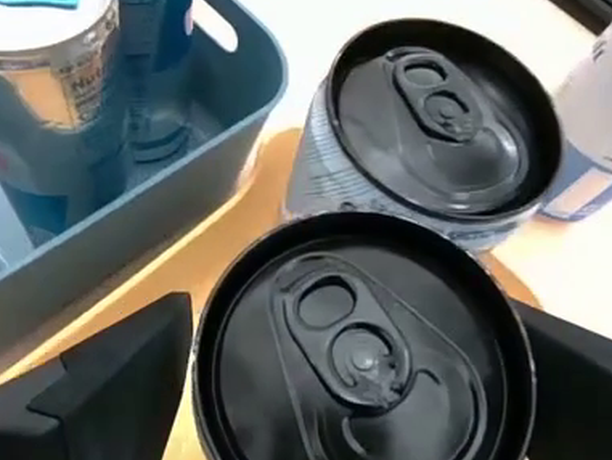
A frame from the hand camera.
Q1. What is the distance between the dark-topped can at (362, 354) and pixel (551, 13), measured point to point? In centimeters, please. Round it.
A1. 43 centimetres

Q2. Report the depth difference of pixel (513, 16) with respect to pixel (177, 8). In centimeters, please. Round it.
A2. 20 centimetres

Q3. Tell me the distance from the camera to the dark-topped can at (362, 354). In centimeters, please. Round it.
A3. 8 centimetres

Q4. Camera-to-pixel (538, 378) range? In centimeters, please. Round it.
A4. 9 centimetres

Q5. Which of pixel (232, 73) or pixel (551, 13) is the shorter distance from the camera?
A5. pixel (232, 73)

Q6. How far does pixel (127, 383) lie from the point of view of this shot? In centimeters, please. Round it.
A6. 7 centimetres

